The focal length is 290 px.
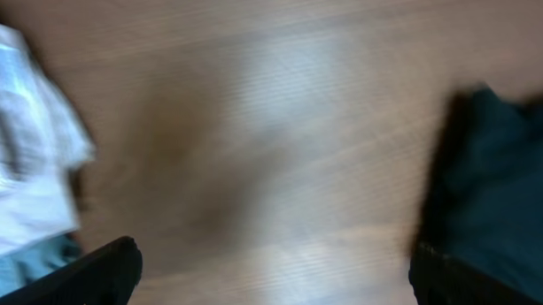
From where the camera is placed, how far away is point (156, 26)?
0.826ft

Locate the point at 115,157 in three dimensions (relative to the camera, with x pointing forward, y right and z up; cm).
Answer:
(26.7, -14.4, -0.5)

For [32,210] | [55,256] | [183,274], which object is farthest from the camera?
[183,274]

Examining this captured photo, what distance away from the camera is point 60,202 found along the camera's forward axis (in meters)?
0.234

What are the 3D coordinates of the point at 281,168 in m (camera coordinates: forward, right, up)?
(0.284, 0.010, -0.016)

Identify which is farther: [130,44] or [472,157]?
[472,157]

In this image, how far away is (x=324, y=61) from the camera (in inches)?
10.63

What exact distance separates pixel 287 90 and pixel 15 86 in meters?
0.215

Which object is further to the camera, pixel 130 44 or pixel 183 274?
pixel 183 274

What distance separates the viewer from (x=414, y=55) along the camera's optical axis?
0.277 meters

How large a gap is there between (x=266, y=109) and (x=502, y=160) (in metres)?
0.242

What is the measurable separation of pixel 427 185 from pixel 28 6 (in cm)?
40.5

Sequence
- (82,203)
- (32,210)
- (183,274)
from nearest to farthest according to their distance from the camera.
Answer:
(32,210), (82,203), (183,274)

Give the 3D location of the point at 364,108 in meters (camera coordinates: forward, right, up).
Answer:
(0.281, 0.092, 0.044)

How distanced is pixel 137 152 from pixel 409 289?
326 millimetres

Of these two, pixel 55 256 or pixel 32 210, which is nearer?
pixel 32 210

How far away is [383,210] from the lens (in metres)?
0.302

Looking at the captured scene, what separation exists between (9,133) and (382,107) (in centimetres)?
31.6

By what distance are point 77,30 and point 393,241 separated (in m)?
0.367

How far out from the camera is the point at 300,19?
10.30 inches

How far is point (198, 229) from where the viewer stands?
287 mm

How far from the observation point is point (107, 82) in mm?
256

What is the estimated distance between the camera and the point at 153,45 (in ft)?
0.834
